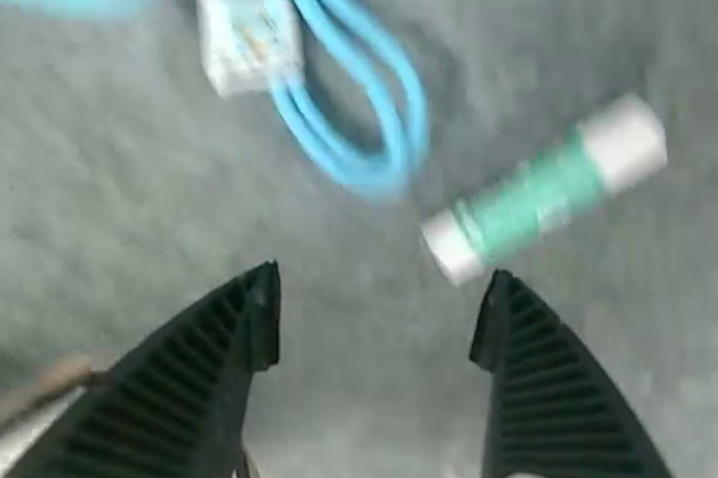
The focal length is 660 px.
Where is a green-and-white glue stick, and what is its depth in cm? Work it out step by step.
Pixel: (544, 188)
Endpoints: (434, 256), (659, 121)
Span in pixels = √((659 - 434)² + (256 - 121)²) = 262 px
Actual span ≈ 8.9 cm
Distance = focal length × actual span / span in pixels = 660 × 8.9 / 262 = 22.4 cm
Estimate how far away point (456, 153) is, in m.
0.230
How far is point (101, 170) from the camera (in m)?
0.230
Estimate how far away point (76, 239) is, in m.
0.240
